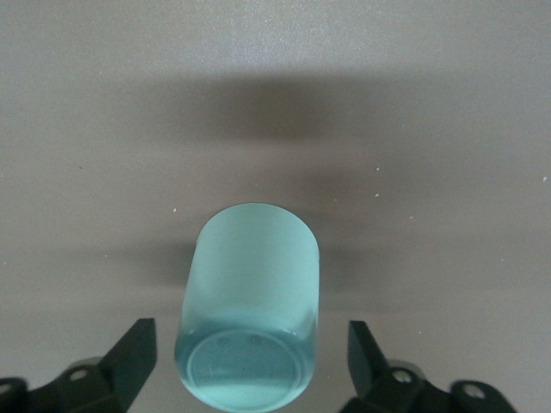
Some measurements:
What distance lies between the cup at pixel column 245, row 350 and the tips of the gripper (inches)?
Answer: 1.6
